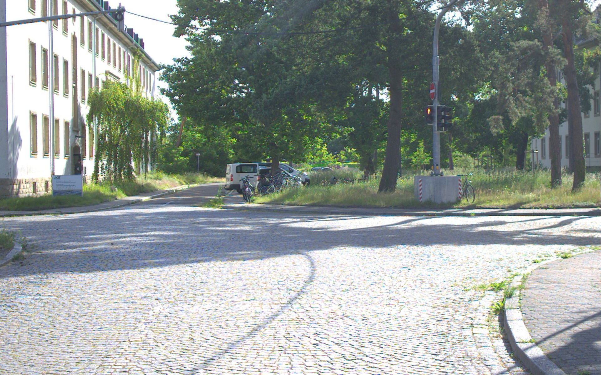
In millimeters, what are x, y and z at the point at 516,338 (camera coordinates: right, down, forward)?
(1976, 1404, 9741)

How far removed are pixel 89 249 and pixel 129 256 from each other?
197 cm

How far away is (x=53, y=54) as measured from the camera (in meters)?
55.8

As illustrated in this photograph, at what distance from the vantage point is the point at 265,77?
54.5 metres

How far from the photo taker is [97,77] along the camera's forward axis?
6886cm

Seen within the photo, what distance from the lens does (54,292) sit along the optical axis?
523 inches

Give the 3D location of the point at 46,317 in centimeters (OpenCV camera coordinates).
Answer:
(-262, 139, 1116)

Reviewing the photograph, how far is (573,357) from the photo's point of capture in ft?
27.0

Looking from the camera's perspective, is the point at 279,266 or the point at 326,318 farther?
the point at 279,266

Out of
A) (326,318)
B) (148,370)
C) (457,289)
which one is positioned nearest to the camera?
(148,370)

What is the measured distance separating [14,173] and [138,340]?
39.6 meters

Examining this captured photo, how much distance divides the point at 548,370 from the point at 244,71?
153ft

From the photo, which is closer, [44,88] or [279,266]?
[279,266]

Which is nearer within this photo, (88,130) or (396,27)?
(396,27)

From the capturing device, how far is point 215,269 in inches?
617

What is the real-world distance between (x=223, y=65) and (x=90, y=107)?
14770 mm

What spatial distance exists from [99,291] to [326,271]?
141 inches

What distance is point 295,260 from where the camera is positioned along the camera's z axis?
17232 millimetres

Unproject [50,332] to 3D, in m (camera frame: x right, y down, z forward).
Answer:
(-2.31, 1.38, 10.00)

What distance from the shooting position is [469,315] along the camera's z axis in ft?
37.2

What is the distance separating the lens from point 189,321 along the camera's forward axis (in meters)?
10.4

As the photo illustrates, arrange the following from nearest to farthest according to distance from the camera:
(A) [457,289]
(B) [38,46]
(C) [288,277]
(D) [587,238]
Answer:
(A) [457,289] < (C) [288,277] < (D) [587,238] < (B) [38,46]

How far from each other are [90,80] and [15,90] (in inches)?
755
